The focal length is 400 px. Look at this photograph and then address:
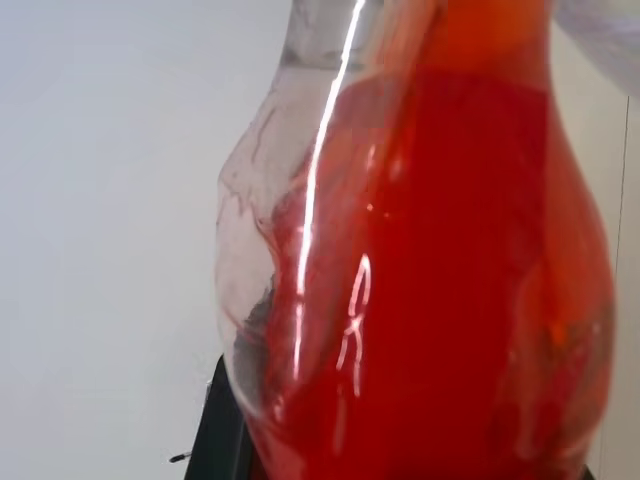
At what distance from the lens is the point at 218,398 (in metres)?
0.066

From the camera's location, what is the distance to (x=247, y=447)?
0.061 m

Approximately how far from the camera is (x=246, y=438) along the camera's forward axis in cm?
6.2

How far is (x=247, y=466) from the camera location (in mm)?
58

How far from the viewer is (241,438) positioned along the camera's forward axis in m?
0.060

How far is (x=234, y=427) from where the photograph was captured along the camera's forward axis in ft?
0.205

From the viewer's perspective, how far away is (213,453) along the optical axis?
0.197ft
